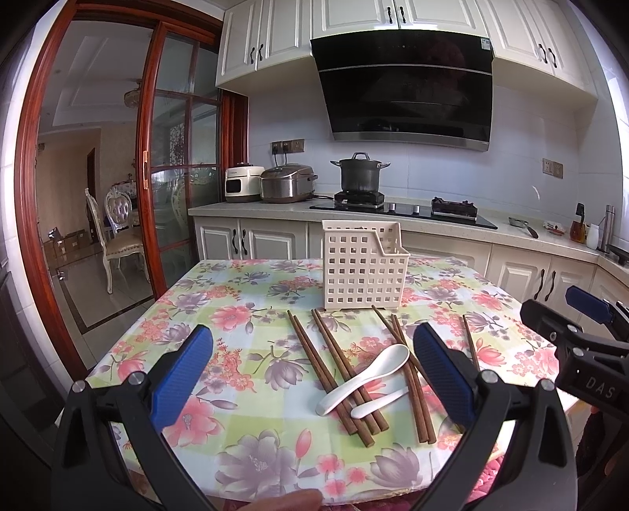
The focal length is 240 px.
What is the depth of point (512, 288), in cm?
70.5
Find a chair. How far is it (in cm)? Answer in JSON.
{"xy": [118, 240], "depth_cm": 207.4}
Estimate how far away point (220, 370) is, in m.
0.28
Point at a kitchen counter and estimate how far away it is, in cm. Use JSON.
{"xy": [452, 228], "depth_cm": 74.4}
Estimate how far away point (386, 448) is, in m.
0.17
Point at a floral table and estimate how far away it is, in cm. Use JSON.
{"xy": [236, 326], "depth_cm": 37.2}
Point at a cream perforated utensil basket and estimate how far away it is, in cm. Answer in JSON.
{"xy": [364, 269], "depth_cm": 39.8}
